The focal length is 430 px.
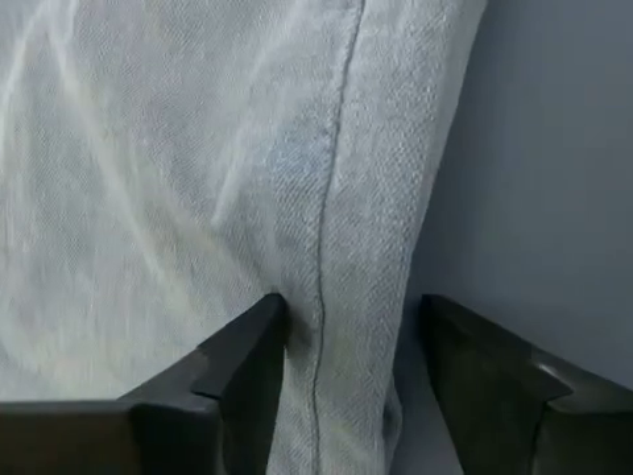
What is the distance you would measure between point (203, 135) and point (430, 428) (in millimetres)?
101

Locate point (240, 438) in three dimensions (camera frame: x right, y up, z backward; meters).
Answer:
(-0.012, -0.032, -0.067)

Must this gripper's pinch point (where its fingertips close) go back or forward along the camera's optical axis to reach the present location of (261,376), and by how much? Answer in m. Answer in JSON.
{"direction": "back", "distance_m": 0.030}

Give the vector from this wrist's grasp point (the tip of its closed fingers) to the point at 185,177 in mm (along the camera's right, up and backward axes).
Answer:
(-49, 38, -18)

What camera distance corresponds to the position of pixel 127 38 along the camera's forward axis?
0.441 feet

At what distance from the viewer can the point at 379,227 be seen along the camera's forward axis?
9.4 cm

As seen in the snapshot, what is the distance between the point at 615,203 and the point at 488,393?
4.8 centimetres

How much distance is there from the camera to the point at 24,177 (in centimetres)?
16.0

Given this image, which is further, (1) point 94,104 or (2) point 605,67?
(1) point 94,104

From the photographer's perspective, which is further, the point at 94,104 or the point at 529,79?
the point at 94,104

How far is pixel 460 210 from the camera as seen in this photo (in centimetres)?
10.0

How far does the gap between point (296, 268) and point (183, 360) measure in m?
0.040

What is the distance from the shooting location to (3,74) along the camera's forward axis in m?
0.168

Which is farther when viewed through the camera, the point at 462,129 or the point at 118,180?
the point at 118,180

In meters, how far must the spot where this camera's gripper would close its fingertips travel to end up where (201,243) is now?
0.049

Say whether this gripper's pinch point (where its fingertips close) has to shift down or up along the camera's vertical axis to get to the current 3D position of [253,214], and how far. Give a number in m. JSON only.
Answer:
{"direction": "up", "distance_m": 0.026}

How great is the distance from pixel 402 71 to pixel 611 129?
0.044m

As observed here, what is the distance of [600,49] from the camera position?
8.9cm

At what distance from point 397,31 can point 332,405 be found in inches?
3.47

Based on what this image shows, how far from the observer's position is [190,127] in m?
0.128

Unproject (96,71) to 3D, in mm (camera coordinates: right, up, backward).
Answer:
(-73, 55, -140)

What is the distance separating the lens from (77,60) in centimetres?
14.3

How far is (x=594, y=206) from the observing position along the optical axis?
0.088 meters

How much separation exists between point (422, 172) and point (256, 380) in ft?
0.175

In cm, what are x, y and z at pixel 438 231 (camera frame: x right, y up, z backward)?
(2.9, 0.1, -10.2)
